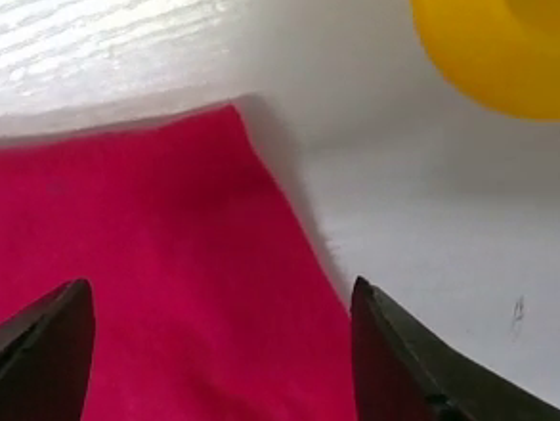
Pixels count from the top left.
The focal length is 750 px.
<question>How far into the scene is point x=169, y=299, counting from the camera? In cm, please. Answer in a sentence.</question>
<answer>Point x=169, y=299 is at a depth of 19.1 cm.</answer>
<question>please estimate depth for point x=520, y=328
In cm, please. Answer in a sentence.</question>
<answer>Seen from the camera, point x=520, y=328 lies at a depth of 18.2 cm.</answer>
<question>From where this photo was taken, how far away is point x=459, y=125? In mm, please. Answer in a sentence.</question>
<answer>From the viewpoint of this photo, point x=459, y=125 is 165 mm away.</answer>
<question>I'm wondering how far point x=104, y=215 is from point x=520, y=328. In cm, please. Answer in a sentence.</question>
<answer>The segment joining point x=520, y=328 and point x=104, y=215 has a length of 10.4 cm.</answer>
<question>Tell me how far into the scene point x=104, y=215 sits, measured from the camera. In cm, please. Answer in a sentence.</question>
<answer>The range from the camera to point x=104, y=215 is 18.5 cm.</answer>
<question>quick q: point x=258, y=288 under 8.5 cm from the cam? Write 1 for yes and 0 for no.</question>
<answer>0</answer>
